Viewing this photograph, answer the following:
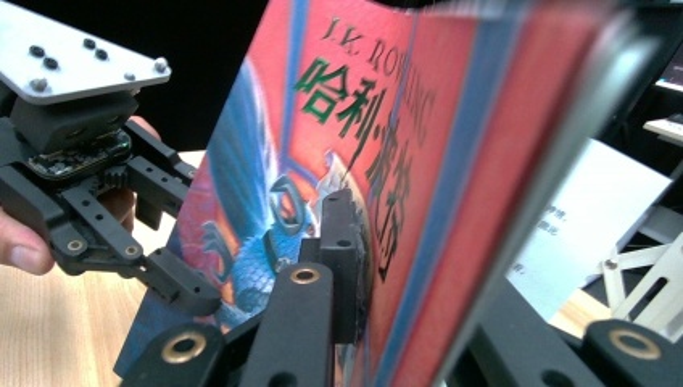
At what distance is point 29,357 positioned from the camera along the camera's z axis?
0.25 meters

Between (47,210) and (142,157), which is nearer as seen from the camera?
(47,210)

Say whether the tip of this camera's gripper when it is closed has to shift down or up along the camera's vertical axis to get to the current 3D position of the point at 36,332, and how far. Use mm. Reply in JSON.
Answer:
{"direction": "down", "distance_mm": 98}

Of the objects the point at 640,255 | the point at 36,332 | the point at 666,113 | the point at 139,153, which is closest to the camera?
the point at 139,153

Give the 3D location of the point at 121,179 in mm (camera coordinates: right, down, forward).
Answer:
(-121, -8, 193)

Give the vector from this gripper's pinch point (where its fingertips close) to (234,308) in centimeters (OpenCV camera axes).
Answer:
(-6.0, 4.7, 5.5)

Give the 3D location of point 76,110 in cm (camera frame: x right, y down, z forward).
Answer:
(-11.8, -3.8, 15.6)

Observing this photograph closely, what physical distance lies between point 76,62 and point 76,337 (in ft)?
0.75

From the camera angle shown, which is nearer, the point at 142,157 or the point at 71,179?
the point at 71,179

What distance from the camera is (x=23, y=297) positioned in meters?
0.29

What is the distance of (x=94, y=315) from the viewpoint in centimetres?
29.1

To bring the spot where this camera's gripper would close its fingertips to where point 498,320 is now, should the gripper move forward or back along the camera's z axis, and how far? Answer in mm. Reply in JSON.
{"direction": "back", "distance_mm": 55}

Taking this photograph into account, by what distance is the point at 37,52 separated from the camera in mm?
141

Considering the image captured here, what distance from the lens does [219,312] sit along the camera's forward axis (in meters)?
0.17

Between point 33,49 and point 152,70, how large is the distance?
0.04 metres

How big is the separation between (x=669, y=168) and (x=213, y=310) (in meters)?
1.92

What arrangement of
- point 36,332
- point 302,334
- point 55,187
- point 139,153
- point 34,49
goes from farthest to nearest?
1. point 36,332
2. point 139,153
3. point 55,187
4. point 34,49
5. point 302,334

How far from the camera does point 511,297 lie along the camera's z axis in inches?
2.48

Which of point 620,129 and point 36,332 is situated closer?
point 36,332

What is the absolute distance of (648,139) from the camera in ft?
4.66

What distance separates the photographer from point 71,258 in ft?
0.50

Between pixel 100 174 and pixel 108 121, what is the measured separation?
30 mm

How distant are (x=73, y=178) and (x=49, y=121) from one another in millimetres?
31

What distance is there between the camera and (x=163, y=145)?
21.5cm

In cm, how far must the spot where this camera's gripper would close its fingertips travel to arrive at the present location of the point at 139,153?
17.0

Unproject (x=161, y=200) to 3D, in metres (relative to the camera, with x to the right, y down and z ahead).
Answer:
(-0.103, 0.004, 0.202)
